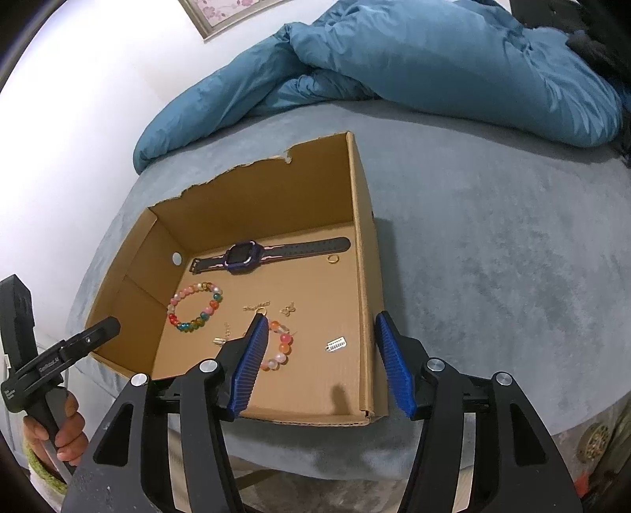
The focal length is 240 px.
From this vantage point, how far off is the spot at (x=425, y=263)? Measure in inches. 8.8 inches.
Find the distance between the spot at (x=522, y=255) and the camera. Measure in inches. 7.4 inches.
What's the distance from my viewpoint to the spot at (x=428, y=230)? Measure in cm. 24.4 centimetres.
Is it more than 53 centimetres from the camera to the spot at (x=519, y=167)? No.
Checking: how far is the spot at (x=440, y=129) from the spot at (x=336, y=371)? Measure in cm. 39.4 centimetres.
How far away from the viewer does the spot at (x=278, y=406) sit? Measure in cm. 18.4 centimetres.
